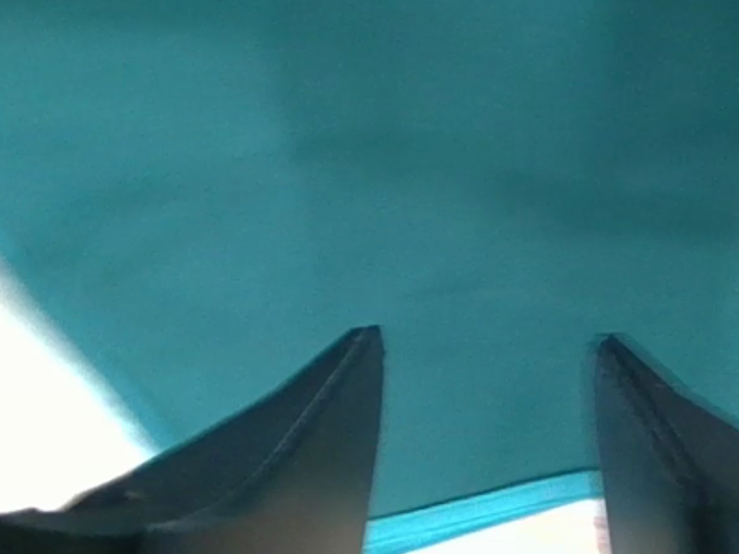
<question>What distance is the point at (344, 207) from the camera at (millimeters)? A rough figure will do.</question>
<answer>198</answer>
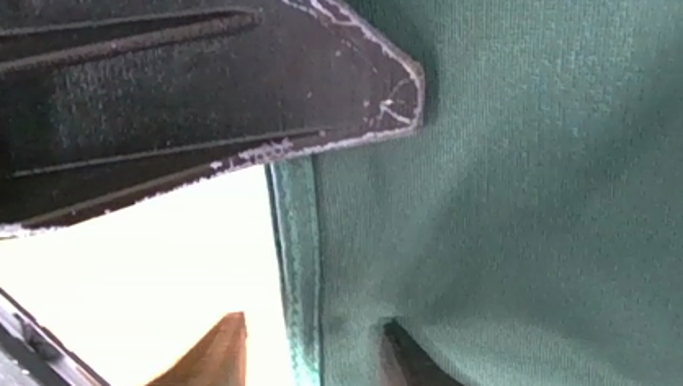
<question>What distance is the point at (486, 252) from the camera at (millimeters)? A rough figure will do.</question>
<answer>142</answer>
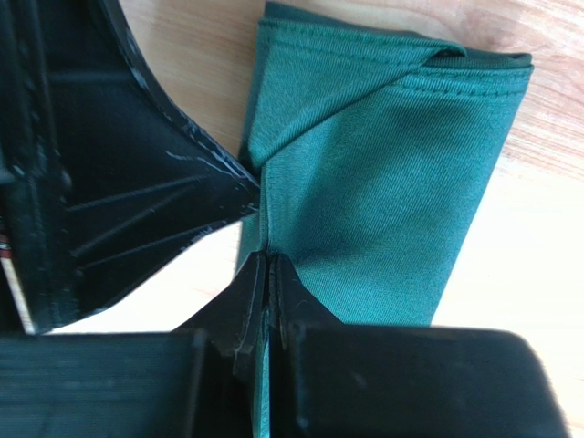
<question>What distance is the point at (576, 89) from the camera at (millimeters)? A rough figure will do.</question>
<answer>138</answer>
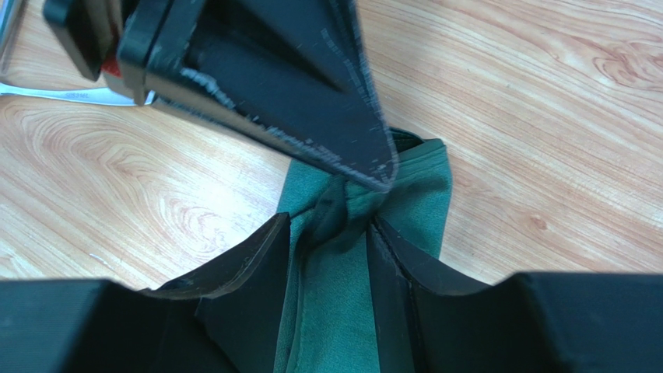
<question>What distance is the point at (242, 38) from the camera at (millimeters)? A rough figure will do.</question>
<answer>86</answer>
